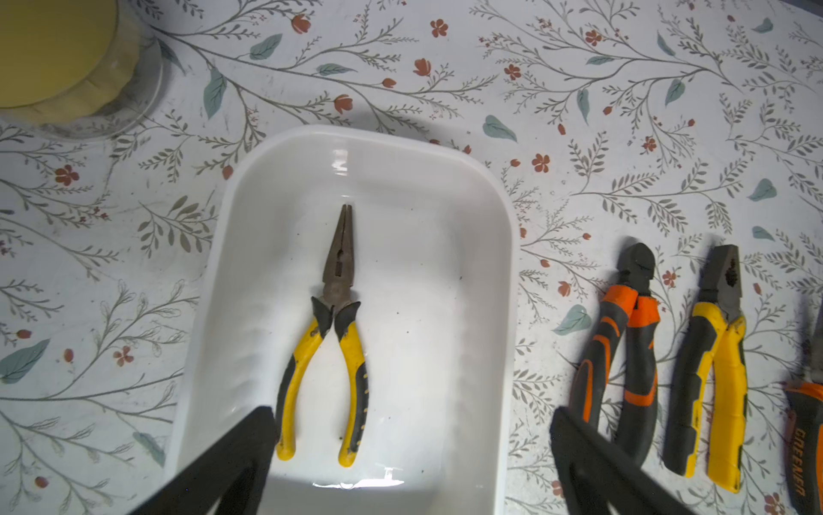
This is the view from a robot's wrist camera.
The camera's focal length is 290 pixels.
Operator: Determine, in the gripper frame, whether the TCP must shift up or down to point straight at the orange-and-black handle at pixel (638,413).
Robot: Move the gripper down.
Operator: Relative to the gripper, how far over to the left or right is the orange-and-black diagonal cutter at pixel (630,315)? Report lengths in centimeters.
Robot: 17 centimeters right, approximately.
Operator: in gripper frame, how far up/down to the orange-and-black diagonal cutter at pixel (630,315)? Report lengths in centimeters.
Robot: Move 5 centimeters down.
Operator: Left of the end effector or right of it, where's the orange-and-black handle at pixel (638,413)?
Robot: My answer: right.
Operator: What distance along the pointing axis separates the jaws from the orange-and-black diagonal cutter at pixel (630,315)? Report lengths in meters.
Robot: Still 0.12 meters.
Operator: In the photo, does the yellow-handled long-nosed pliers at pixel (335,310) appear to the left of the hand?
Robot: yes
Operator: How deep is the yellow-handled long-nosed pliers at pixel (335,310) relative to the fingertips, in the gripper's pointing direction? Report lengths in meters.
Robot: Something like 0.10 meters.
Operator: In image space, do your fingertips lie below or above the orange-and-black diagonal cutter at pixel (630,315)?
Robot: In the image, the fingertips are below the orange-and-black diagonal cutter at pixel (630,315).
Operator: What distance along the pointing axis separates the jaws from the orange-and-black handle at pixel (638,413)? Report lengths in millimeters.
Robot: 78 millimeters forward.
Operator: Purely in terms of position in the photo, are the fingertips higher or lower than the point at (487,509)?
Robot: In the photo, the fingertips appear higher than the point at (487,509).
